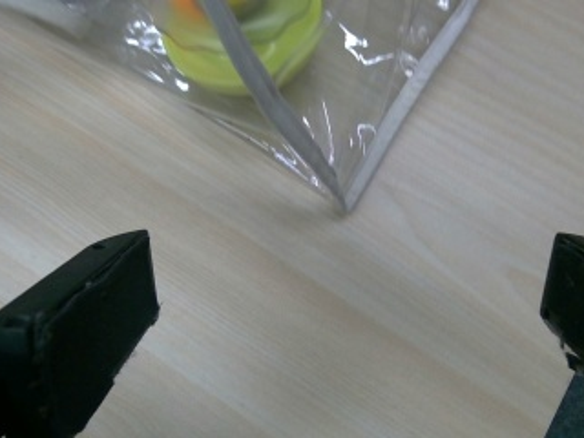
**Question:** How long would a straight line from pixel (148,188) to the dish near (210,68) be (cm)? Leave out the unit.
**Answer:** 8.0

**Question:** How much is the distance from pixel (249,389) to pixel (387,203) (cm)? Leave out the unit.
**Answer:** 12.8

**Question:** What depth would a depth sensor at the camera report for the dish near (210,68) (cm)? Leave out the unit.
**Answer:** 20.3

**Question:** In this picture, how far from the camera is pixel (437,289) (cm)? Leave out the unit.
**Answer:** 21.8

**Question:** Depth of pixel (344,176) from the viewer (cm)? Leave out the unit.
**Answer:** 23.1

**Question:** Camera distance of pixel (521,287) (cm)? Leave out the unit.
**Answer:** 21.7

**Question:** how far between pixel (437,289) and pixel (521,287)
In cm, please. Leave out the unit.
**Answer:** 4.8

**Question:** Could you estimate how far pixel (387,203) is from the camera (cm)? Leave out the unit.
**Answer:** 22.8

